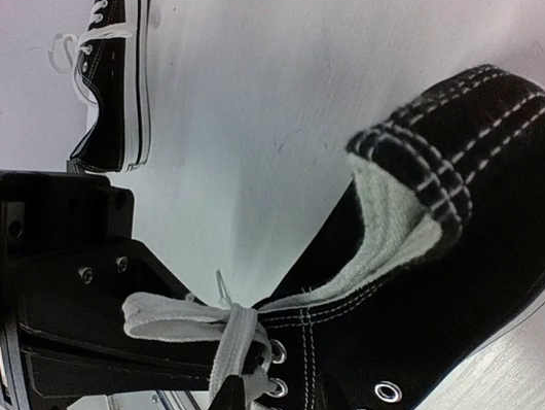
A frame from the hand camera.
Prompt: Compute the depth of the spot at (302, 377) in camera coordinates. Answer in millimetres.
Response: 110 millimetres

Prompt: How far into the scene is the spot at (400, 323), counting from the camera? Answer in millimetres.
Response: 82 millimetres

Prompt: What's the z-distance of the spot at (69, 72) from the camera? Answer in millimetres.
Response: 313 millimetres

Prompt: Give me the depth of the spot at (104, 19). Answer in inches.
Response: 11.0 inches

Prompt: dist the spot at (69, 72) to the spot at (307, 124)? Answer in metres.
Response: 0.298 metres

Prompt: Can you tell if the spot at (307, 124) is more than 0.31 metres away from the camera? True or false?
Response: false

